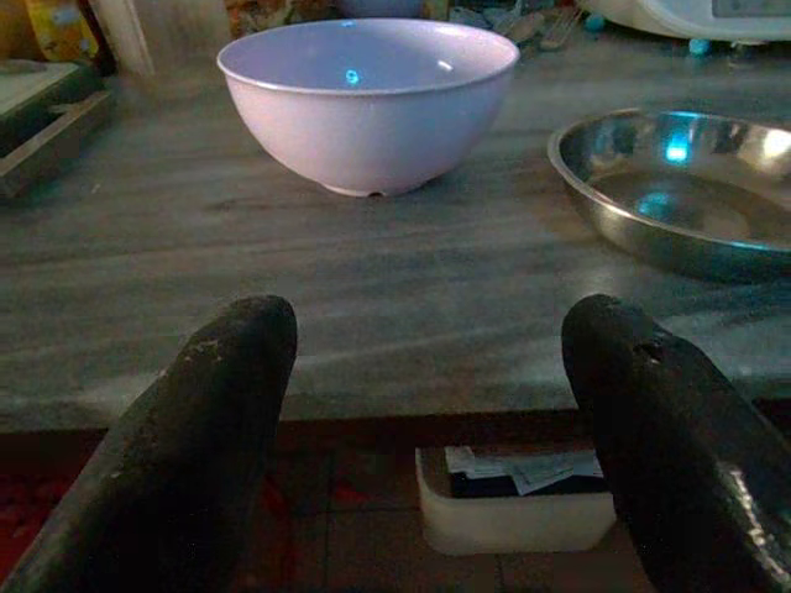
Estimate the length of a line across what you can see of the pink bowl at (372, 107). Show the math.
Physical span ≈ 12.1 cm
Edge pixels: (235, 107), (501, 107)
Apparent span = 501 − 235 = 266 px
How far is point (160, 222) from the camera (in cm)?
23.5
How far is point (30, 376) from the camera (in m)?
0.168
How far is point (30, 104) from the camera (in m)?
0.313
